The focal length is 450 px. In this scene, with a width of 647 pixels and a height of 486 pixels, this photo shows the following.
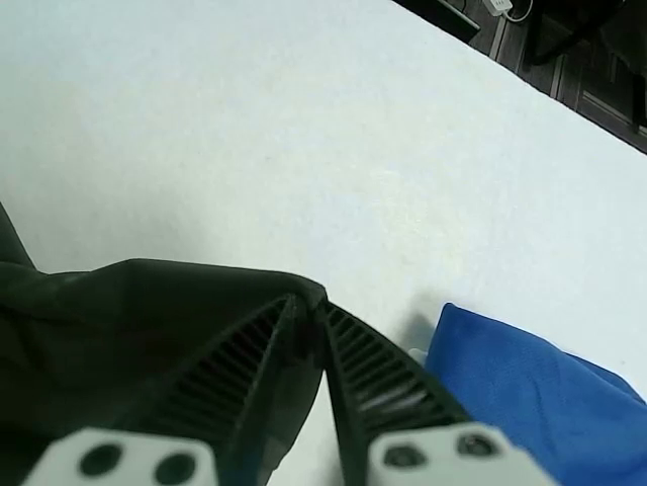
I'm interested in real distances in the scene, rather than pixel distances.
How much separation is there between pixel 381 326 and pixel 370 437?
0.157m

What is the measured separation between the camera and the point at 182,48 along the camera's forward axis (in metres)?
0.257

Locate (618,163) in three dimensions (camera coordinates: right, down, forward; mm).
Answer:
(209, -59, 337)

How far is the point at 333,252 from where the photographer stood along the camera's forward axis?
9.56 inches

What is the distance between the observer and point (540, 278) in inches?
10.99

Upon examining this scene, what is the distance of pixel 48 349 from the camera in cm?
17.9

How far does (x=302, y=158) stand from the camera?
0.256m

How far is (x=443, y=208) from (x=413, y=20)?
0.143m

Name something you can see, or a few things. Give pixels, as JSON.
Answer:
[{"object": "black shirt", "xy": [122, 324]}]

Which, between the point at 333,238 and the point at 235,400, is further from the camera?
the point at 333,238

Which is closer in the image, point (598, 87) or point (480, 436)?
point (480, 436)

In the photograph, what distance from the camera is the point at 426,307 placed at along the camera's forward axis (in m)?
0.249

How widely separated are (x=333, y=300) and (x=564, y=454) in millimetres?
122

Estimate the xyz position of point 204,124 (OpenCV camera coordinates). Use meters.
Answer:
(-0.069, -0.064, 0.245)

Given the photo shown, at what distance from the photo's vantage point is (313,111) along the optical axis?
0.883 feet

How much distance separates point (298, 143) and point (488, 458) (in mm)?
211

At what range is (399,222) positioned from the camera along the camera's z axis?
261mm

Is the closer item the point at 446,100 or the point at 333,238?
the point at 333,238
